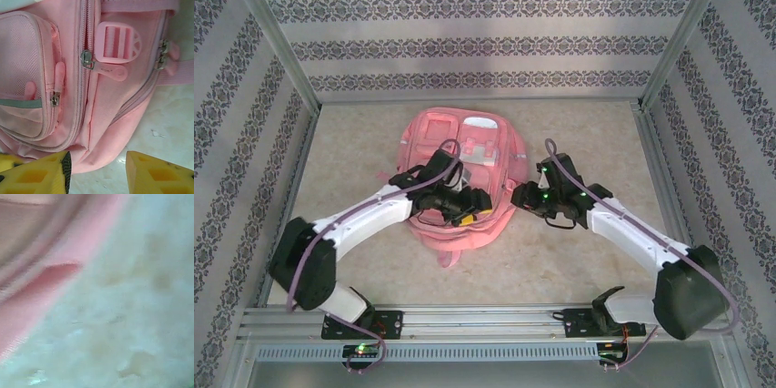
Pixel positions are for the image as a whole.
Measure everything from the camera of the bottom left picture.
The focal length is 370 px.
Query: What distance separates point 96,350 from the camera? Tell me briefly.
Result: 0.286 metres or so.
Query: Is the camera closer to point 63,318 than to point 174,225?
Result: Yes.
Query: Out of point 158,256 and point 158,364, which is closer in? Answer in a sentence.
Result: Point 158,256 is closer.
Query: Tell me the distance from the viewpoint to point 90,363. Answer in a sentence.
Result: It's 0.287 metres away.
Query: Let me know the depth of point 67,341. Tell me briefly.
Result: Close to 0.262 metres.
